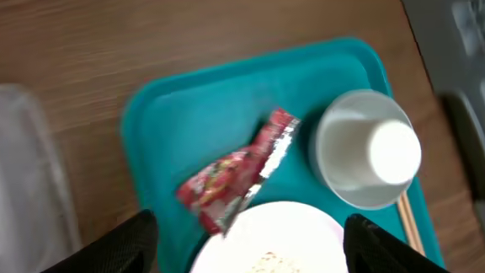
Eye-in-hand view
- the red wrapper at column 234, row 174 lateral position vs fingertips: 0.7 inches left
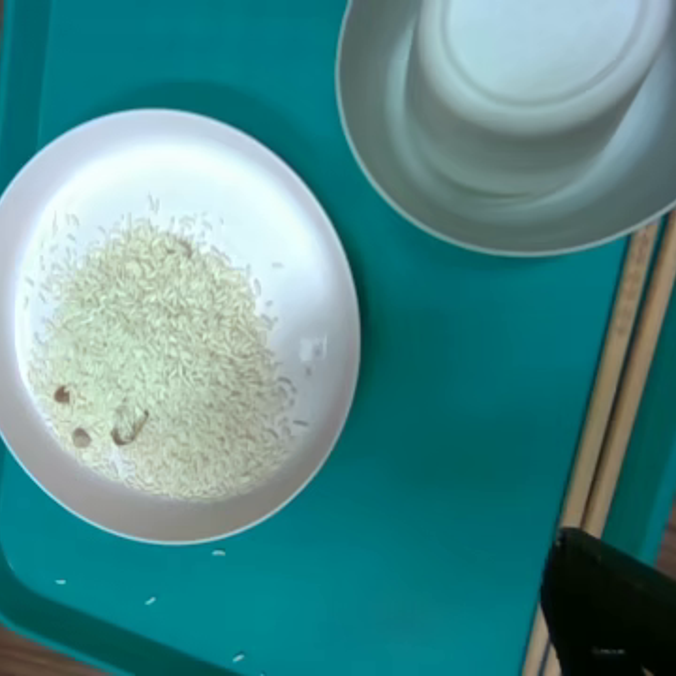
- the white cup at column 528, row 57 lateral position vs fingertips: 2.7 inches right
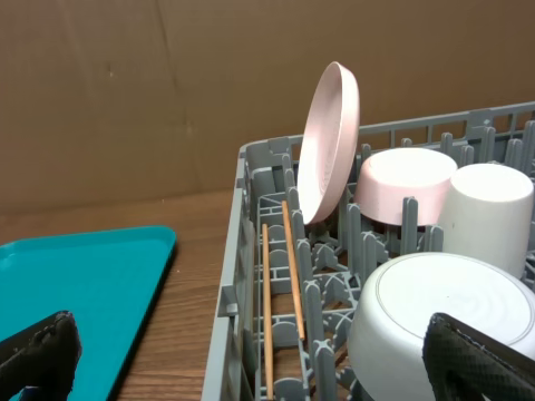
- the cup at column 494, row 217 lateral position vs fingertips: 7.2 inches right
